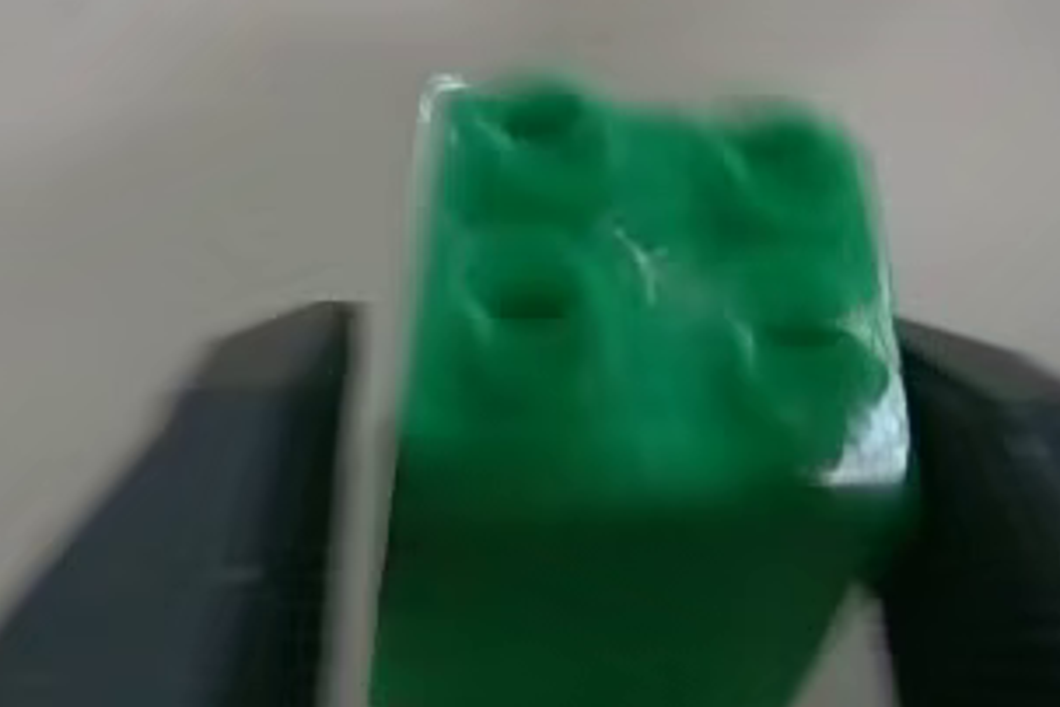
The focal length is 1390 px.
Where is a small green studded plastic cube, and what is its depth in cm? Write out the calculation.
Location: (652, 474)
Opposite edges: (402, 390), (907, 436)
Apparent size = sqrt((907 - 402)^2 + (436 - 390)^2) = 507 px
Real size: about 3.1 cm
Depth = focal length * real size / apparent size = 1390 * 3.1 / 507 = 8.5 cm
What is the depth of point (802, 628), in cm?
9.5
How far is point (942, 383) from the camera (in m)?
0.088
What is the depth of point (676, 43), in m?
0.157
